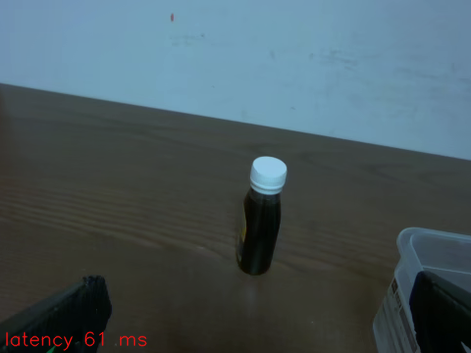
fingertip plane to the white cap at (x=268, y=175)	162 mm
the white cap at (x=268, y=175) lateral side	Right
